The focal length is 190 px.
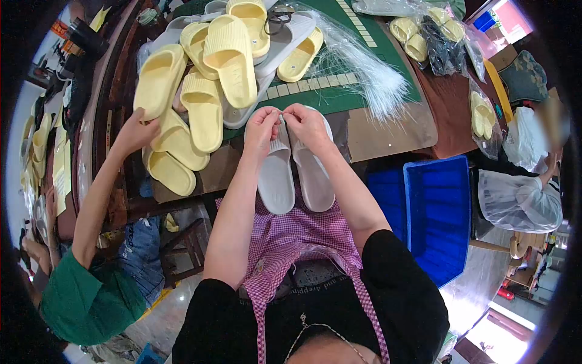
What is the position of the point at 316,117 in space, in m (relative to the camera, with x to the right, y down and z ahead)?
(0.052, -0.128, 0.359)

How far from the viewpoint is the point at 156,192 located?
1.560 ft

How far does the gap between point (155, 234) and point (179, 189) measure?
0.808 feet

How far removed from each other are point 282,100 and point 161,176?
1.416 ft

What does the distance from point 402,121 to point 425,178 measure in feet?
2.02

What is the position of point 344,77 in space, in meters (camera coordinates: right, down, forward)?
(0.163, -0.316, 0.483)

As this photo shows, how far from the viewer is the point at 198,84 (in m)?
0.37

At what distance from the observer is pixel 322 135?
1.181 ft

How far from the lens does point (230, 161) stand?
490mm

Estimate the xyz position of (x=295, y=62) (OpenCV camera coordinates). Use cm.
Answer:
(1.3, -34.6, 46.3)

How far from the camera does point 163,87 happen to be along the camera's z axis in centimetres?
29.0

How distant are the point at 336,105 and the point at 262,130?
24.3 cm

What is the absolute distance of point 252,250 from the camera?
462mm

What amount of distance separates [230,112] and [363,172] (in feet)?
2.73

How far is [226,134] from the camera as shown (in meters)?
0.48

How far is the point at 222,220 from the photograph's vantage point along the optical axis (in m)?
0.31

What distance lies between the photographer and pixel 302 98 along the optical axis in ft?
1.63

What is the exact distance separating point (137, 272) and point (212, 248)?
440 mm
